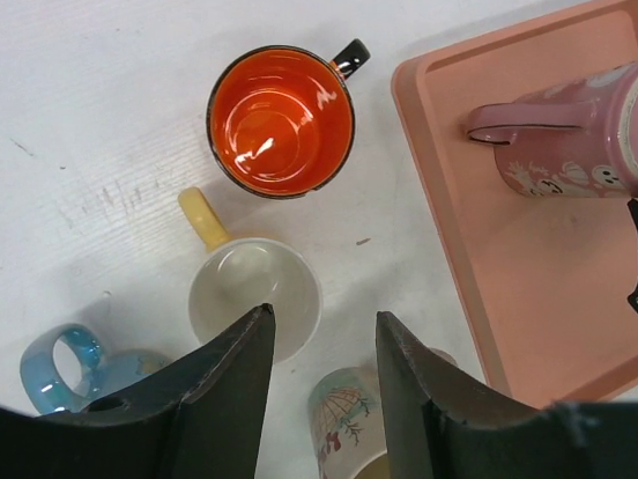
After rotating this photo by 360 degrees, is the black handle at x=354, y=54 to the right or left of the pink mug at x=610, y=134?
Answer: left
If this photo were printed on thin paper and viewed through the back against a light, would the yellow mug at x=245, y=273 appear to the right or left of the black handle?
Answer: right
Turn the image a quarter turn counterclockwise. Which of the black handle or the yellow mug at x=245, y=273 would then be further right?
Answer: the yellow mug
A curtain drawn sideways across the camera's view hides the yellow mug at x=245, y=273 sooner than the pink mug at x=610, y=134. Was it drawn from the right or left?
Answer: left
